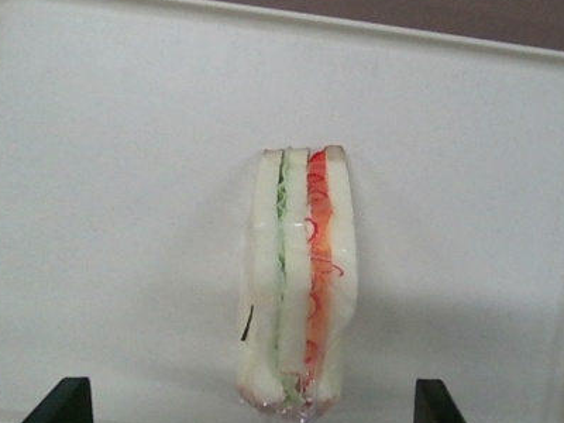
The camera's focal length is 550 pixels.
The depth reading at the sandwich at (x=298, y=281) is 25.3 cm.
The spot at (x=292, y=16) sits 30.7 cm from the camera.
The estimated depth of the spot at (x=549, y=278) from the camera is 32.2 cm.
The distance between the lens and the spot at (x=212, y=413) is 32.7 cm.
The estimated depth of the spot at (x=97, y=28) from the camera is 31.0 cm.
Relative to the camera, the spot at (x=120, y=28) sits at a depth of 31.1 cm.
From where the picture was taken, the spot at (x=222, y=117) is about 31.5 cm away.
